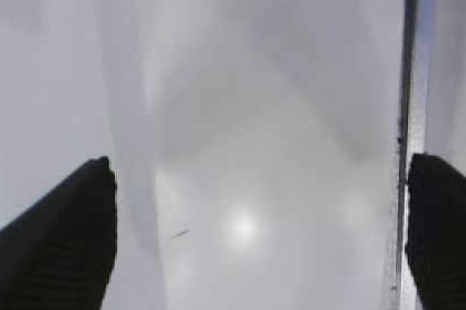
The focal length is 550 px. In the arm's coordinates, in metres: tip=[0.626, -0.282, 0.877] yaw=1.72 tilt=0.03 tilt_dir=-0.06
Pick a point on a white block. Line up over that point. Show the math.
White block: pixel (269, 154)
Going straight down, the gripper lands at: (260, 162)
Offset right in the image ~ 0.002 m
Offset up in the image ~ 0.002 m
Image right, in the arm's axes = (cos(yaw), sin(yaw)) = (cos(1.72), sin(1.72)) = (-0.149, 0.989)
Image up, in the arm's axes = (-sin(yaw), cos(yaw)) = (-0.989, -0.149)
Move = offset right * image right + offset up * image up = 0.002 * (-0.149, 0.989) + 0.002 * (-0.989, -0.149) = (-0.002, 0.002) m
New position = tip + move = (0.626, -0.282) + (-0.002, 0.002) = (0.624, -0.280) m
Distance to move = sqrt((-0.002)**2 + 0.002**2) = 0.003 m
Lined up before the move (within 0.02 m)? 0.003 < 0.02, so yes
